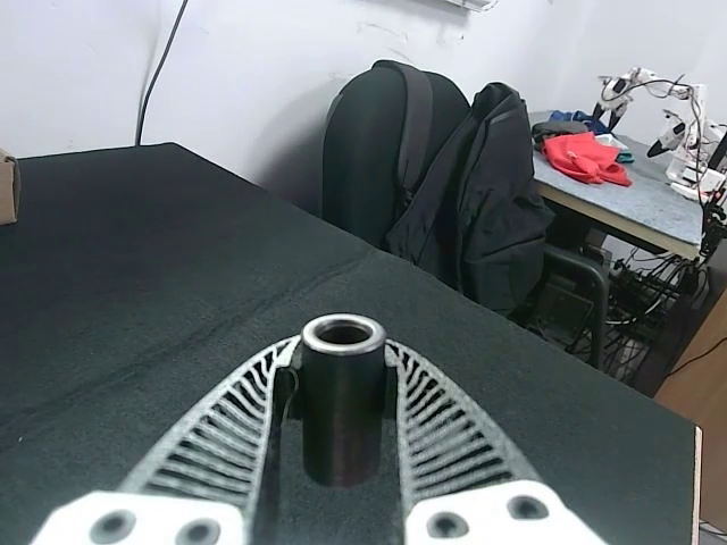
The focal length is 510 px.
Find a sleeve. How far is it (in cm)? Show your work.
Pixel: (341, 409)
Opposite edges: (336, 487), (344, 313)
Span in the image = sqrt((344 - 336)^2 + (487 - 313)^2) = 174 px
Physical span ≈ 4.1 cm
Distance from the camera = focal length * physical span / span in the image = 510 * 4.1 / 174 = 12.0 cm
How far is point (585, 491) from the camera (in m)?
0.30
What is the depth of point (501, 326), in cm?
43.2
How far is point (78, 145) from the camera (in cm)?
53.6
